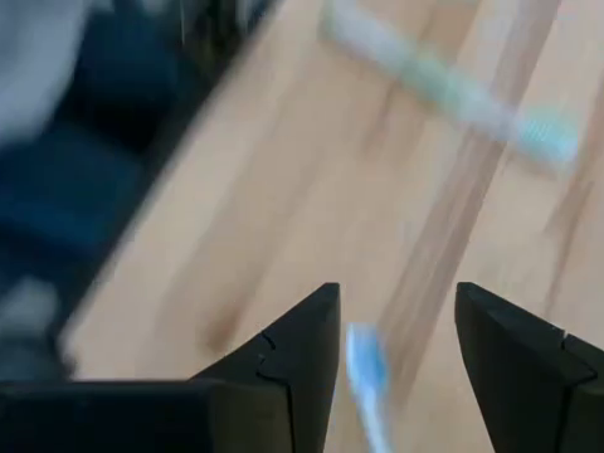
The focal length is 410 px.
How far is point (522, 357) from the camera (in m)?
0.070
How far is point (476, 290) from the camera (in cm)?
9.9
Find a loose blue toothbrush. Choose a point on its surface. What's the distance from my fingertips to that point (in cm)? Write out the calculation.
Where the fingertips would meet: pixel (397, 297), depth ≈ 10.9 cm
Loose blue toothbrush: pixel (366, 376), depth ≈ 19.6 cm
Forward = object depth - fingertip depth = 19.6 - 10.9 = 8.7 cm
Right of the fingertips ≈ -0.6 cm
Down from the fingertips ≈ 5.3 cm
Distance = √(forward² + right² + down²) = √(8.7² + (-0.6)² + 5.3²) = 10.2 cm
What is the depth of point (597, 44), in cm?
23.9
